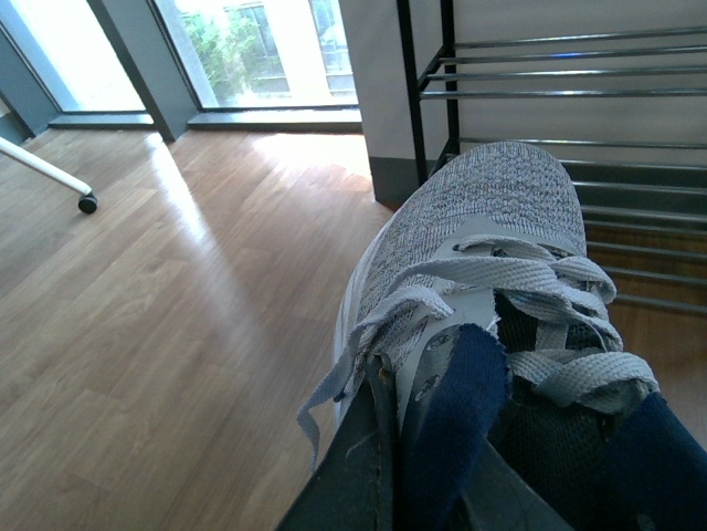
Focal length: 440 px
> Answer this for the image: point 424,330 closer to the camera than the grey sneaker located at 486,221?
Yep.
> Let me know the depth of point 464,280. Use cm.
10 centimeters.
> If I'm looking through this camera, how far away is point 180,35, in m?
1.46 meters.
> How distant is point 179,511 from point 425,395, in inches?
27 inches.
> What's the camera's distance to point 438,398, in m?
0.06 meters.
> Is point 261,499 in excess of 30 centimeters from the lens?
Yep.
